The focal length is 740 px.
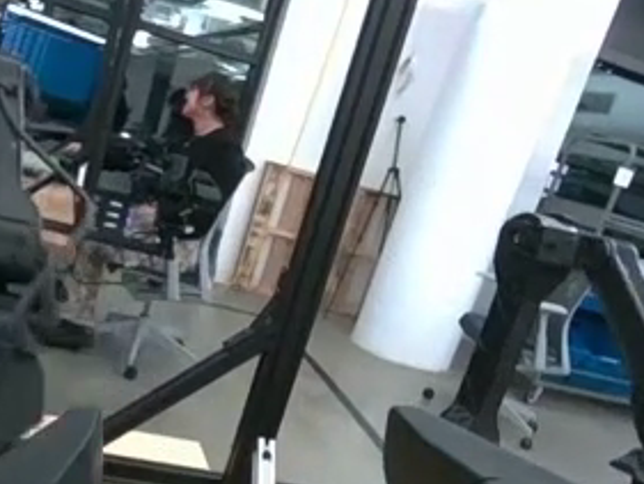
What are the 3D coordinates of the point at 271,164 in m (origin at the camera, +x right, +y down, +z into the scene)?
(-0.274, -0.397, 3.913)

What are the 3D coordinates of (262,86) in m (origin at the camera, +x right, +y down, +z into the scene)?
(-0.317, -0.784, 3.866)

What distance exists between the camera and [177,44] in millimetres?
3779

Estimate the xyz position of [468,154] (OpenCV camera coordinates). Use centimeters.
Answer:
(67.5, -40.5, 379.6)

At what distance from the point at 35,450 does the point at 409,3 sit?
0.652 meters

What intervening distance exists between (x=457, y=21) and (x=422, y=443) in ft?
13.027

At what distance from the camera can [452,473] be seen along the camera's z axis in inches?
3.43

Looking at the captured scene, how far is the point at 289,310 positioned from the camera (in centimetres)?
79.4

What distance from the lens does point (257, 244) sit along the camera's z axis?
4.038 m

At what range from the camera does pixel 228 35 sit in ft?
12.583

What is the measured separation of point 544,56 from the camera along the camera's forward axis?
3703mm

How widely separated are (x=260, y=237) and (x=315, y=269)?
10.709 feet

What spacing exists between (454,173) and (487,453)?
3784mm

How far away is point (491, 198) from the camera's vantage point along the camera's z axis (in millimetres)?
3825

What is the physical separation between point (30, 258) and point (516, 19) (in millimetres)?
3541

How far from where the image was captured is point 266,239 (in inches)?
159.07

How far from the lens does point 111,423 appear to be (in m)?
0.776
